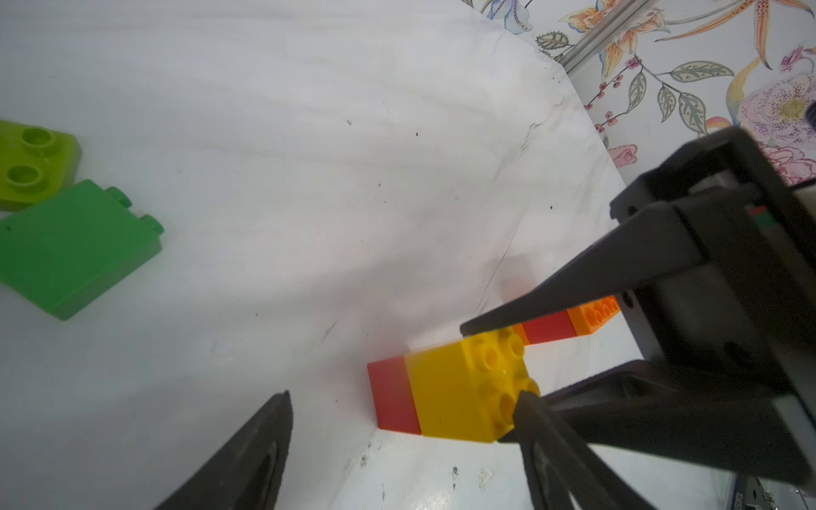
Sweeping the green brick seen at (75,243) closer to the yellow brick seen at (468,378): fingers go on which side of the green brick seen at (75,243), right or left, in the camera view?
left
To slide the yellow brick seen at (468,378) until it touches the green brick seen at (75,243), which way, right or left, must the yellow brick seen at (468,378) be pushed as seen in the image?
left
